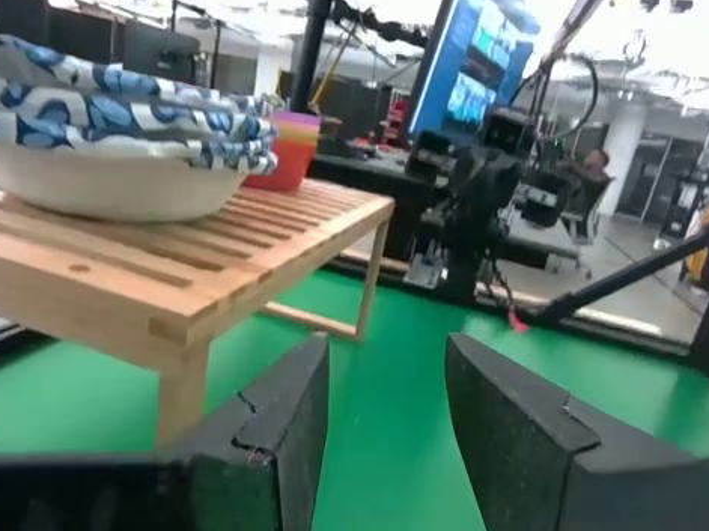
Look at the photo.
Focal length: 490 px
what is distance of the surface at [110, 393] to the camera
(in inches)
Approx. 15.4 in.

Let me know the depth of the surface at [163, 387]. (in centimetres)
Approx. 17.8 cm.

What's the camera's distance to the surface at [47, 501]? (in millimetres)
Approx. 36 mm.

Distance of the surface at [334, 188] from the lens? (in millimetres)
Approx. 529 mm.

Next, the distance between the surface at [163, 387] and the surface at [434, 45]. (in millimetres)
Approx. 973 mm.

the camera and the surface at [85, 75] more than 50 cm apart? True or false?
False.

